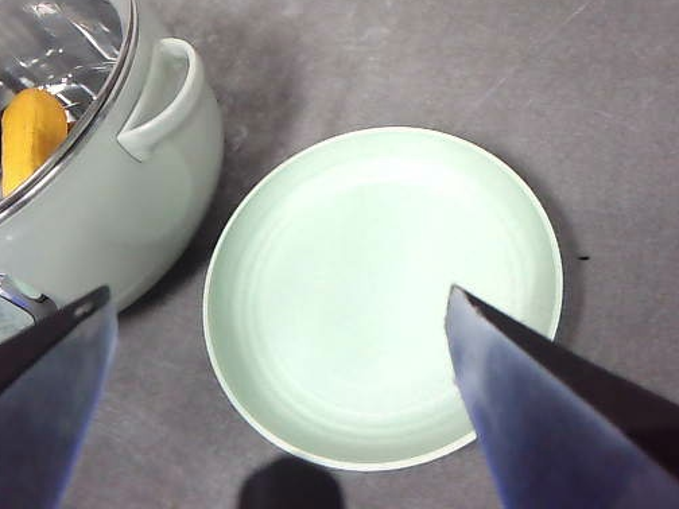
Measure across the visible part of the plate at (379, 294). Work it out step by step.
Physical size: about 19.9 cm
Edge pixels: (267, 440), (487, 152)
Size in the image = sqrt((487 - 267)^2 + (440 - 152)^2) = 362 px
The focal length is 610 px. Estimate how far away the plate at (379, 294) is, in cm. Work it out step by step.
Depth = focal length * physical size / size in the image = 610 * 19.9 / 362 = 33.5 cm
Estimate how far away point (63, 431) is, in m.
0.10
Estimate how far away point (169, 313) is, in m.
0.40
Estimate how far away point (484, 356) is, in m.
0.11
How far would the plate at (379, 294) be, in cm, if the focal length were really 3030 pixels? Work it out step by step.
Depth = focal length * physical size / size in the image = 3030 * 19.9 / 362 = 166.6 cm
